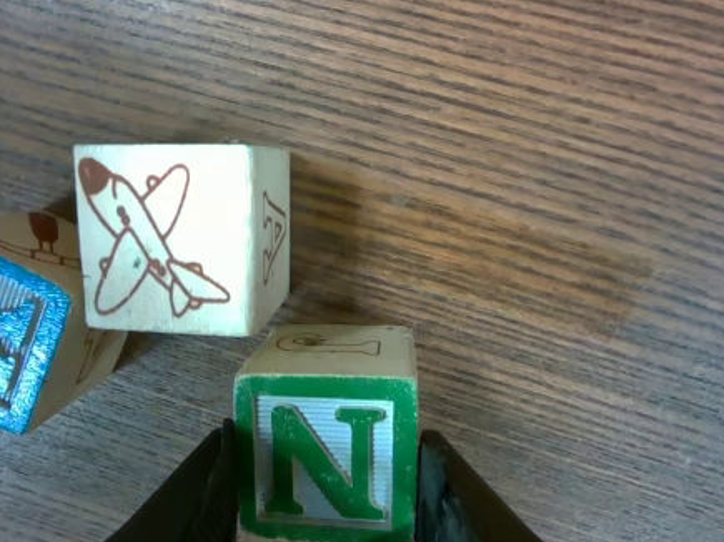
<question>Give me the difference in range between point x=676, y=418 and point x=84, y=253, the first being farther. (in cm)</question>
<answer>~2.9 centimetres.</answer>
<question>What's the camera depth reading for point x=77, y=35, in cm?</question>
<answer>~10.8 centimetres.</answer>
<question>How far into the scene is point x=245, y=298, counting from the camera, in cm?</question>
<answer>~8.3 centimetres.</answer>
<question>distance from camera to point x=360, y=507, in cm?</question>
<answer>~8.9 centimetres.</answer>
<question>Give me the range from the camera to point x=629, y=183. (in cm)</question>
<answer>~10.6 centimetres.</answer>
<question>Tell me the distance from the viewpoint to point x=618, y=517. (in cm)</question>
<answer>~11.8 centimetres.</answer>
